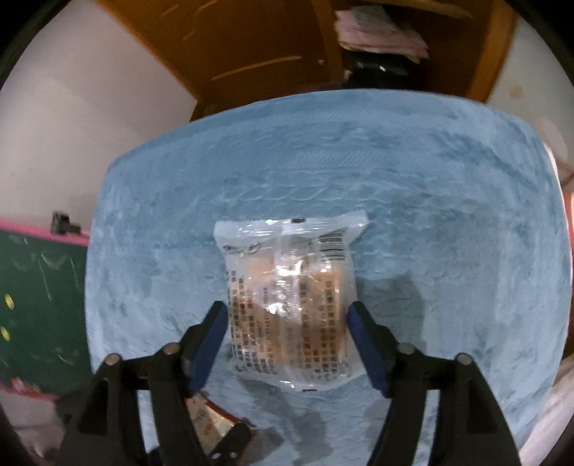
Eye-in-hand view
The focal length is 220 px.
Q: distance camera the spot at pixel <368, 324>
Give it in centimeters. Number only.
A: 8.3
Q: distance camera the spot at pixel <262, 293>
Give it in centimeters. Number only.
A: 11.0
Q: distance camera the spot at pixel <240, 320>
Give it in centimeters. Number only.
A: 11.2
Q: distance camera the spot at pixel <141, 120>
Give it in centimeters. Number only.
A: 75.0
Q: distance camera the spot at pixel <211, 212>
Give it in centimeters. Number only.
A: 18.8
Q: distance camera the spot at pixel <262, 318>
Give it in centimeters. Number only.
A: 10.8
